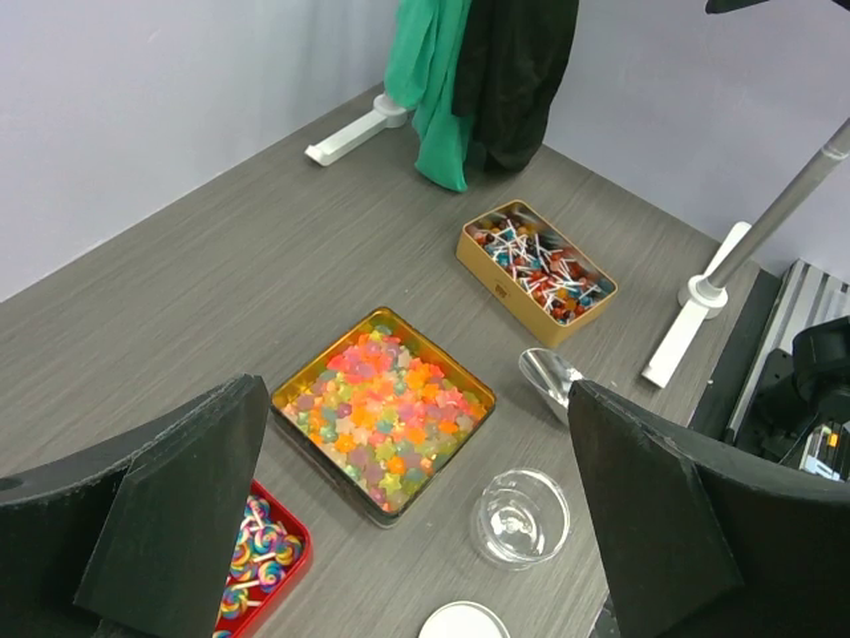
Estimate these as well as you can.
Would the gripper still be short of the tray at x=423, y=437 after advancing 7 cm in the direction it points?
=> Yes
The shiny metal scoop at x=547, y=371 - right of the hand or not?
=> Yes
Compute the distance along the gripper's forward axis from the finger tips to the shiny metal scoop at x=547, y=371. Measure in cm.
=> 23.6 cm
